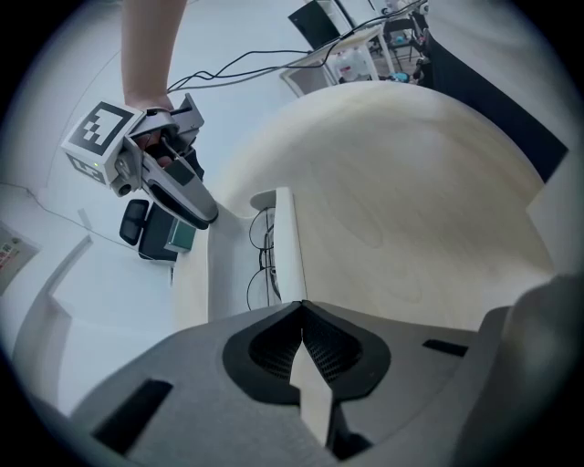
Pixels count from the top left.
estimated 3D distance, pixel (267,131) to pixel (329,208) ... 34.6 cm
farther of pixel (329,208) and pixel (346,264) ... pixel (329,208)
pixel (279,212) z-depth ... 15.1 cm
depth of pixel (357,131) ... 14.4 cm
pixel (267,131) depth ... 33.0 cm
pixel (185,287) depth (from camera) ... 34.5 cm
